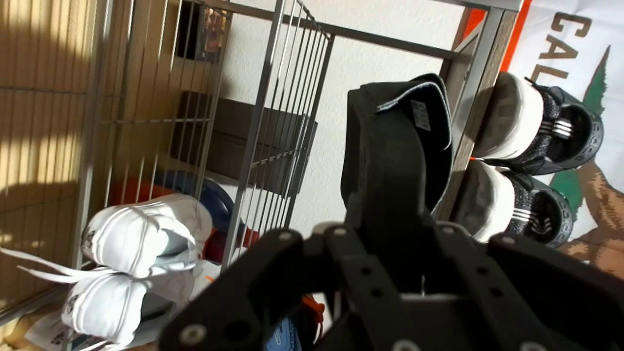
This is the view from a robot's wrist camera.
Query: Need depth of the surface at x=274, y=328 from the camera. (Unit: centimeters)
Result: about 11.5 cm
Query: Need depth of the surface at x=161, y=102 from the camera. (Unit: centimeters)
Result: about 89.1 cm
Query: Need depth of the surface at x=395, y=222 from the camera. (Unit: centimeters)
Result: about 13.4 cm
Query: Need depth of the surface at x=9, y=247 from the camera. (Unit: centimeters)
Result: about 59.9 cm
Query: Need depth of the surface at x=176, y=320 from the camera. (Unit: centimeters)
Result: about 8.6 cm
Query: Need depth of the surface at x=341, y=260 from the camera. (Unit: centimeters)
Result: about 10.3 cm
